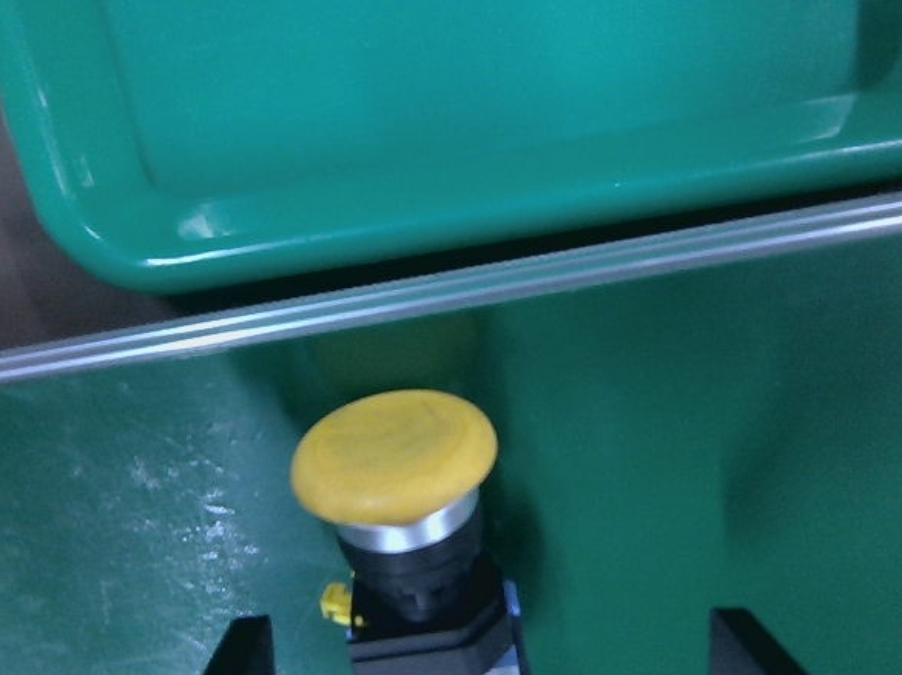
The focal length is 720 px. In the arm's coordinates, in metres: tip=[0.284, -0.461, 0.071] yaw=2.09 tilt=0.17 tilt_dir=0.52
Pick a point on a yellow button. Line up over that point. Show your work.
Yellow button: at (393, 455)
Going straight down, the gripper lands at: (486, 627)
Error right in the image ≈ -0.018 m
Error up in the image ≈ 0.046 m
Image right, in the arm's axes = (cos(yaw), sin(yaw)) = (cos(2.09), sin(2.09)) = (-0.496, 0.868)
Image up, in the arm's axes = (-sin(yaw), cos(yaw)) = (-0.868, -0.496)
Move = error right × image right + error up × image up = -0.018 × (-0.496, 0.868) + 0.046 × (-0.868, -0.496) = (-0.031, -0.038) m
Goal = tip + move = (0.284, -0.461) + (-0.031, -0.038) = (0.253, -0.499) m
Distance to move = √((-0.031)² + (-0.038)²) = 0.049 m
Lined up already (within 0.02 m)? 0.049 ≥ 0.02, so no
